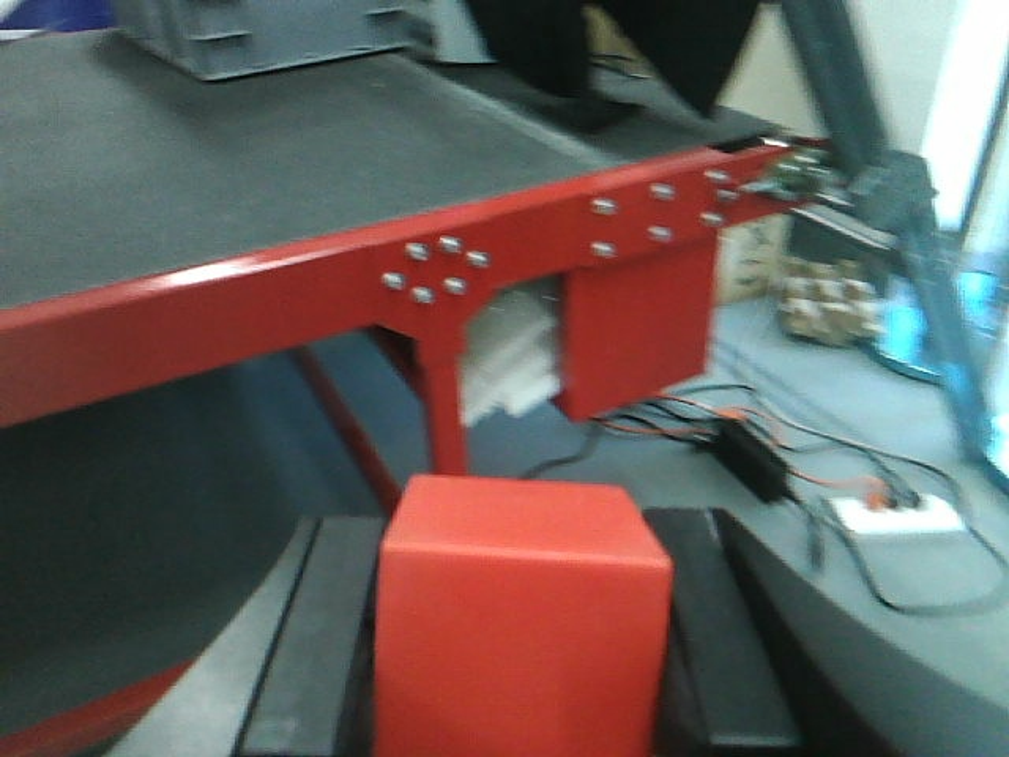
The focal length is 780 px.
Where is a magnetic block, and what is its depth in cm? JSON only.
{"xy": [521, 617], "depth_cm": 9.2}
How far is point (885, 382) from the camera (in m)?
1.793
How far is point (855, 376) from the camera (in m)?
1.831
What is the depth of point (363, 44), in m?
1.368
